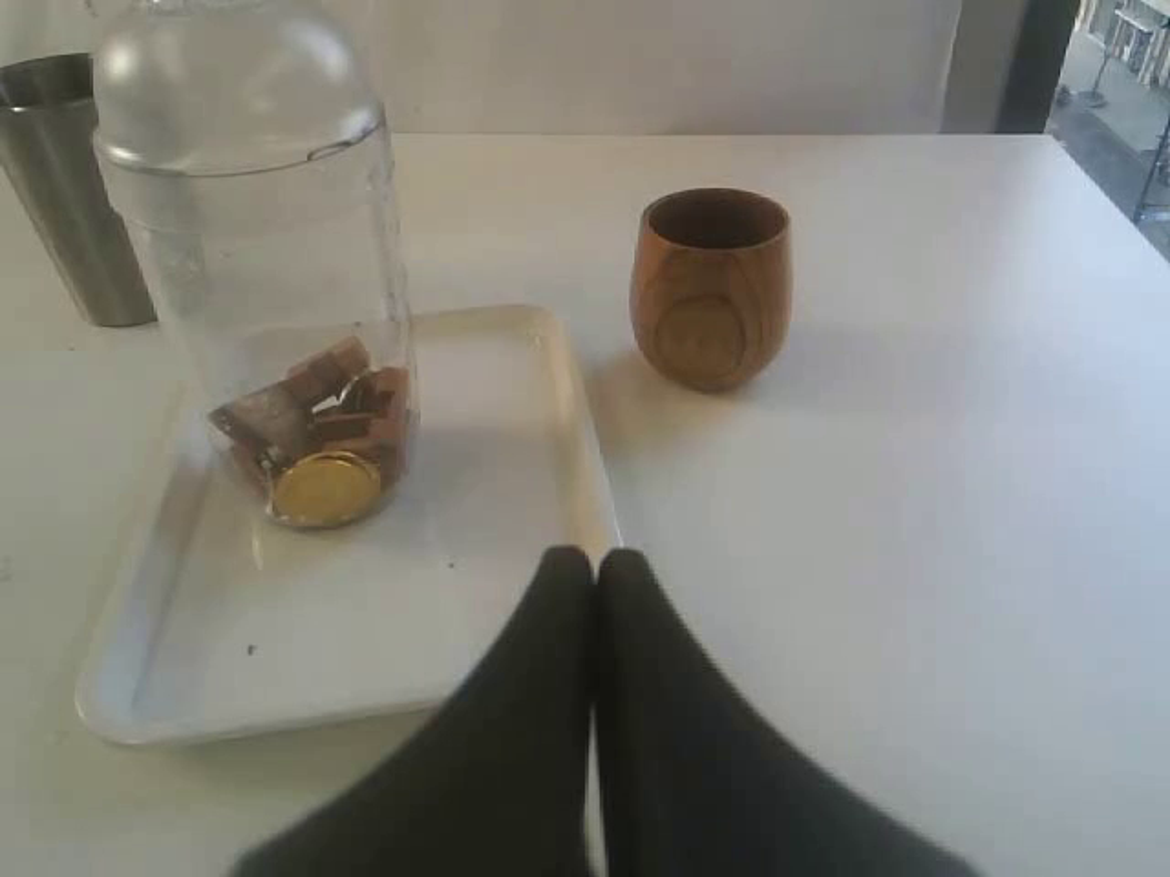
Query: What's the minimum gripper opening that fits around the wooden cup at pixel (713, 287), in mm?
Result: 78 millimetres or so.
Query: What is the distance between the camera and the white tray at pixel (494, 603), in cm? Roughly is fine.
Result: Looks like 34 centimetres.
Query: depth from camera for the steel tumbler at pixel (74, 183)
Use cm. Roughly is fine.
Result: It's roughly 46 centimetres from the lens.
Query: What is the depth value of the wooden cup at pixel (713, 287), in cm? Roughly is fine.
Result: About 41 centimetres.
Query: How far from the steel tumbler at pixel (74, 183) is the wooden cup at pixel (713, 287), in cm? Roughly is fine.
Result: Looks like 32 centimetres.
